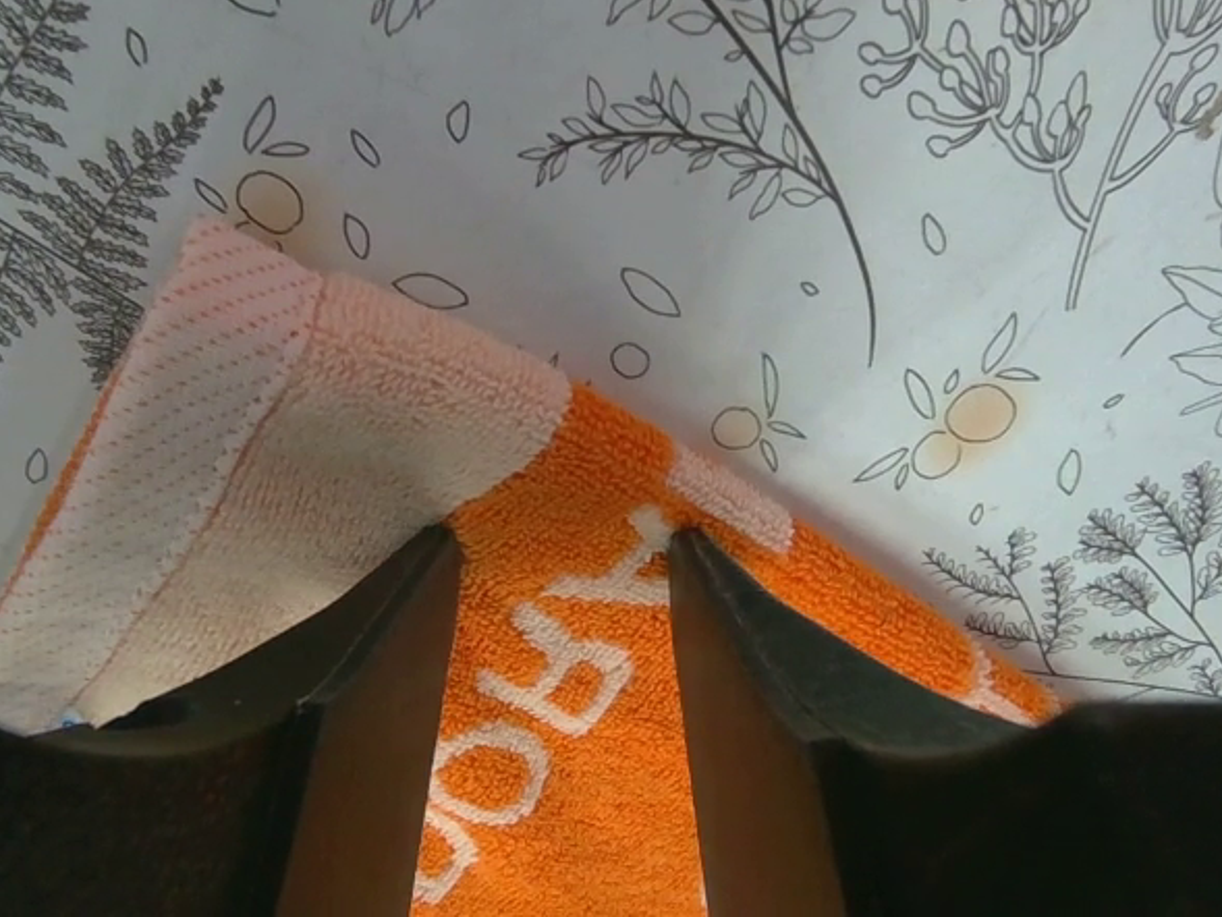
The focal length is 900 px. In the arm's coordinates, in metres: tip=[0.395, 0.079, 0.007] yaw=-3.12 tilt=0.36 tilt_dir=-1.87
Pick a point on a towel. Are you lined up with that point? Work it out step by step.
Towel: at (318, 420)
Where the gripper would land: (561, 545)
Offset right in the picture ≈ -0.033 m
Offset up in the picture ≈ 0.033 m
Picture right, in the arm's axes = (cos(yaw), sin(yaw)) = (cos(-3.12), sin(-3.12)) = (-1.000, -0.022)
Picture up, in the arm's axes = (-sin(yaw), cos(yaw)) = (0.022, -1.000)
Move = offset right × picture right + offset up × picture up = -0.033 × (-1.000, -0.022) + 0.033 × (0.022, -1.000) = (0.034, -0.032) m
New position = tip + move = (0.395, 0.079) + (0.034, -0.032) = (0.429, 0.047) m
Distance to move = √(0.034² + (-0.032)²) = 0.047 m
Lined up (within 0.02 m)? 0.047 ≥ 0.02, so no
